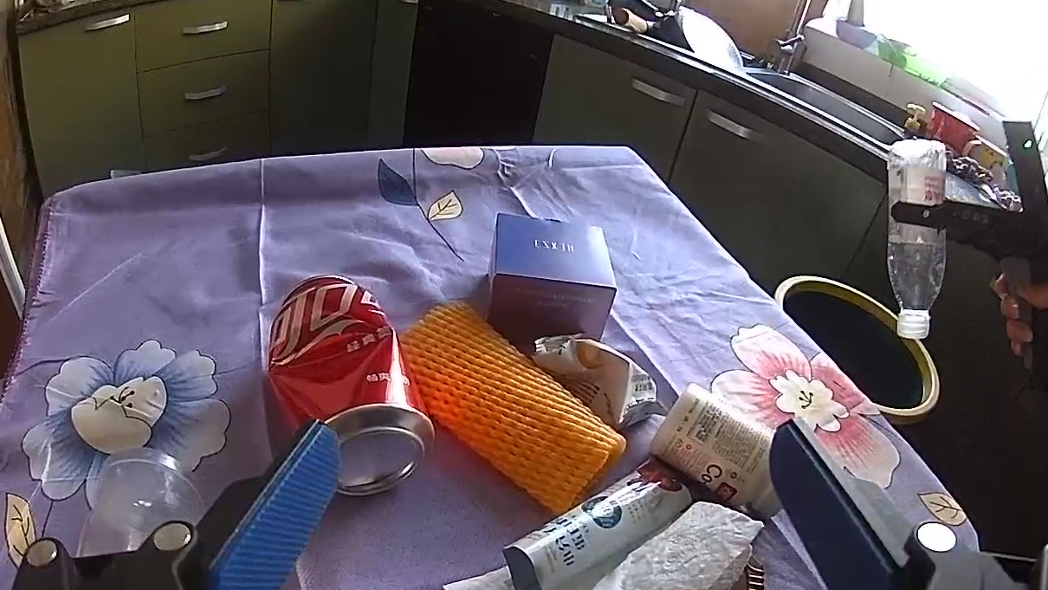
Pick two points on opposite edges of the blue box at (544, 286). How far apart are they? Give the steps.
Physical size ≈ 7.8 cm
Edges: (489, 279), (614, 296)
Size in pixels = √((614 − 489)² + (296 − 279)²) = 126 px
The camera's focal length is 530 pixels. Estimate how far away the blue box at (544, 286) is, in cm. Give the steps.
Distance = focal length × physical size ÷ size in pixels = 530 × 7.8 ÷ 126 = 32.8 cm
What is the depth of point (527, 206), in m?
0.50
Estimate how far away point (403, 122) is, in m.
1.71
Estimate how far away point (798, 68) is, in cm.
125.4
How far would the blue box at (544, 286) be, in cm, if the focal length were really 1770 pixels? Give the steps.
Distance = focal length × physical size ÷ size in pixels = 1770 × 7.8 ÷ 126 = 109.6 cm
